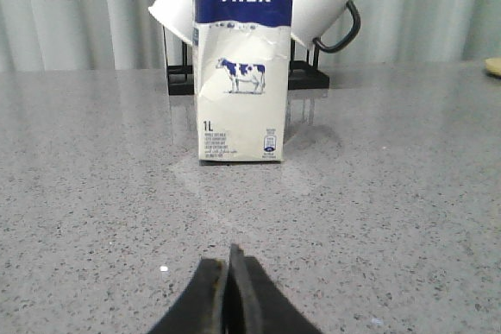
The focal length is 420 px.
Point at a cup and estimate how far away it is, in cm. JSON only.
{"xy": [314, 16], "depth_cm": 52.5}
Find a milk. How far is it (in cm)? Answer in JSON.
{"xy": [241, 39], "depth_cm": 31.8}
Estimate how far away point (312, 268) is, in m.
0.23
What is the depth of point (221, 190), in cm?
32.2
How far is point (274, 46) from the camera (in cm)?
31.8
